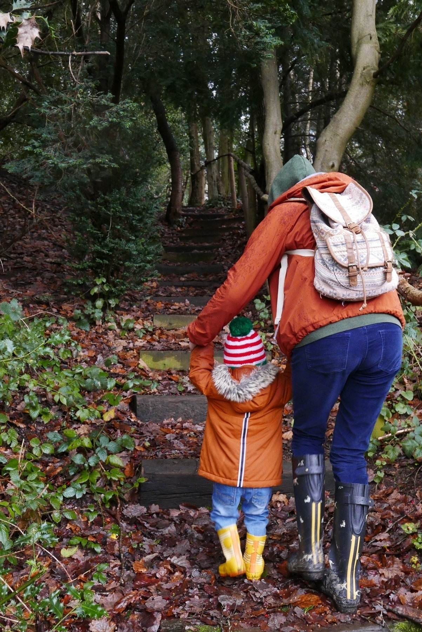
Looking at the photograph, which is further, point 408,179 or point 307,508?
point 408,179

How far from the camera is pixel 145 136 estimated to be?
20.2 ft

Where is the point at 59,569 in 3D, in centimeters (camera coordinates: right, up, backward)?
(-77, -129, -273)

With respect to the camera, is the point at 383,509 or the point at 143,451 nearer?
the point at 383,509

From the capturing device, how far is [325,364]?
2244 mm

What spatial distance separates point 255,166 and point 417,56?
150 inches

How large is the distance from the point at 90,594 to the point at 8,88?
9.21 metres

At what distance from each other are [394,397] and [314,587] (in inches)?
74.1

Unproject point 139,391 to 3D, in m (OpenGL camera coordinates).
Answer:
(-0.61, -0.64, -4.57)

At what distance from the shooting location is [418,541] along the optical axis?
282 centimetres

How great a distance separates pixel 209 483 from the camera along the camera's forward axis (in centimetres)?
348

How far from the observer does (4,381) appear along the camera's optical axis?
11.9 ft

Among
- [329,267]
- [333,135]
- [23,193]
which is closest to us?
[329,267]

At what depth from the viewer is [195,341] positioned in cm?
268

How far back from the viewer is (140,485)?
345 cm

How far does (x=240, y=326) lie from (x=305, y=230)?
58cm

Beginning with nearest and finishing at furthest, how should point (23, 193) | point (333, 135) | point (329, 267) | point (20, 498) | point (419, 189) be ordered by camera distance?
1. point (329, 267)
2. point (20, 498)
3. point (333, 135)
4. point (419, 189)
5. point (23, 193)

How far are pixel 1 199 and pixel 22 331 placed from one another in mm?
7183

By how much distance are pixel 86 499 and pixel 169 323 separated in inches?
118

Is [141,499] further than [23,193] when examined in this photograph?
No

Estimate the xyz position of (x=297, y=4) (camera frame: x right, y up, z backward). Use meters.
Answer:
(0.92, 3.30, -5.68)

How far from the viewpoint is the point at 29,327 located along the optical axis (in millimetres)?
4273

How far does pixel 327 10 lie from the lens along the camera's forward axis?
6.76 meters
